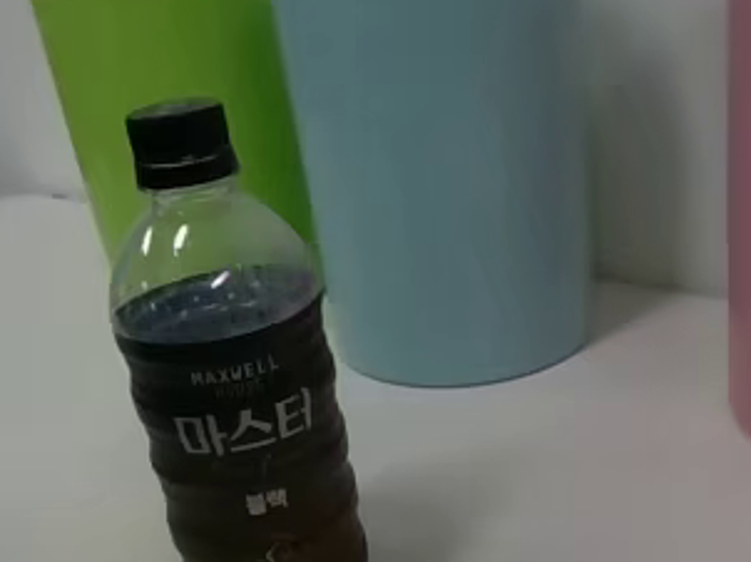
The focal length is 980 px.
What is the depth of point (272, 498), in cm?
32.0
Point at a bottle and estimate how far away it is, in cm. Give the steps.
Pixel: (220, 329)
Edges: (133, 385), (329, 351)
Size in pixels = sqrt((329 - 133)^2 + (385 - 351)^2) = 199 px
True size ≈ 6.3 cm
Depth = focal length * true size / size in pixels = 980 * 6.3 / 199 = 31.0 cm
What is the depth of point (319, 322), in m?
0.32
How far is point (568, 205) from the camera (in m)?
0.50
